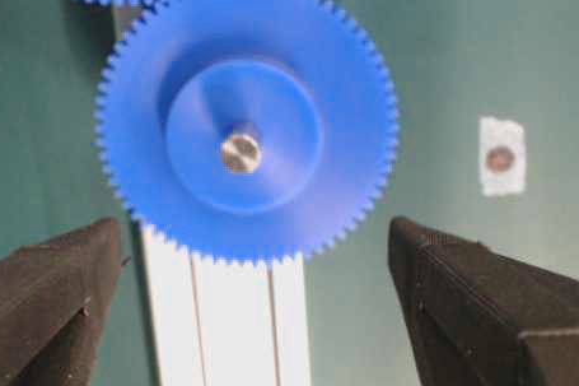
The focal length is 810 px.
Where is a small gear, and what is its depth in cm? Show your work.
Pixel: (247, 115)
Edges: (100, 101), (396, 140)
Span in the image = sqrt((396 - 100)^2 + (140 - 101)^2) = 299 px
Actual span: about 9.9 cm
Distance = focal length * actual span / span in the image = 810 * 9.9 / 299 = 26.8 cm
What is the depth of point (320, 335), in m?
0.35
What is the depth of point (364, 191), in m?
0.27
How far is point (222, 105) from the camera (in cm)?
25.7
